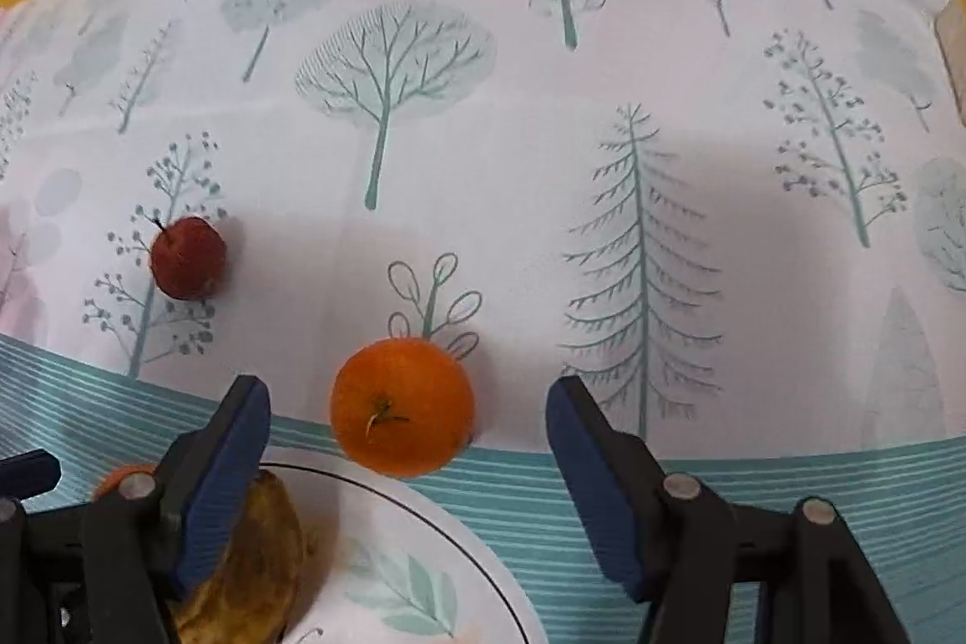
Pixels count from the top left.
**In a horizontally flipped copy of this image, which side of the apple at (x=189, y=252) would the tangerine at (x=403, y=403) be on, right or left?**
left

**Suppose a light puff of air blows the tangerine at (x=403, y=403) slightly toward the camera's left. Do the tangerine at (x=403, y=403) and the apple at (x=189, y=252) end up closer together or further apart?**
closer together

